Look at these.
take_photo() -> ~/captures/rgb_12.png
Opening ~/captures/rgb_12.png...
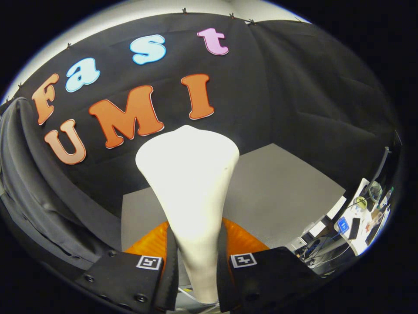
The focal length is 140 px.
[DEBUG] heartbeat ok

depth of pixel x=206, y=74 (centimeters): 76.2
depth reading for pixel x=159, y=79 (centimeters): 65.3
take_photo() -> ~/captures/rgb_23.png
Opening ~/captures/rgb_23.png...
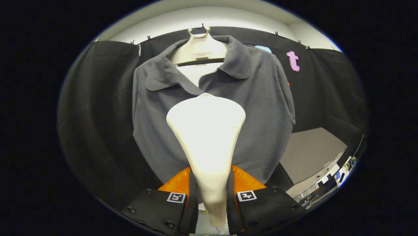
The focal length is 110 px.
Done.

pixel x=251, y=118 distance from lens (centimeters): 24.3
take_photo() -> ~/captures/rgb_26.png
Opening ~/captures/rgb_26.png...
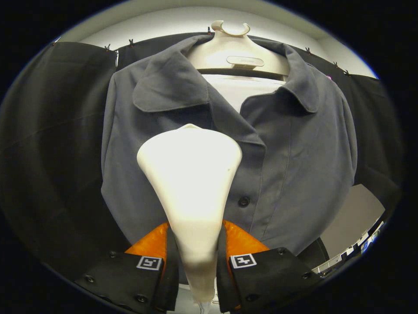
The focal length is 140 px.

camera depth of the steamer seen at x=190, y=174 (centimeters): 11.7
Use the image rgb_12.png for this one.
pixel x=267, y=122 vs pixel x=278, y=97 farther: pixel x=267, y=122
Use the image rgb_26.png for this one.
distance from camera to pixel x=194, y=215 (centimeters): 10.8
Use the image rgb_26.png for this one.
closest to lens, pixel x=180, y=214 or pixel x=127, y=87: pixel x=180, y=214
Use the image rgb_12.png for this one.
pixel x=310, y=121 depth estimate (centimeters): 79.4
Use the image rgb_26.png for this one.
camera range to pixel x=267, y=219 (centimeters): 18.3
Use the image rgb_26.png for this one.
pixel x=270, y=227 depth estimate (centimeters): 18.4
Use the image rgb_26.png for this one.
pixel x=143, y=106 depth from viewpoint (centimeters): 16.3
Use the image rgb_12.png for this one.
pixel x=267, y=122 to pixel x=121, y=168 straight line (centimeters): 121.6
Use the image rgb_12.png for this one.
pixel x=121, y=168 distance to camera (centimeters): 74.9
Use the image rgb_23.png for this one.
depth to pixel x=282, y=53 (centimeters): 67.6
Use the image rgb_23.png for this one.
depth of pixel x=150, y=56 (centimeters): 69.6
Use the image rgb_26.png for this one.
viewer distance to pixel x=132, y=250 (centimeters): 7.2
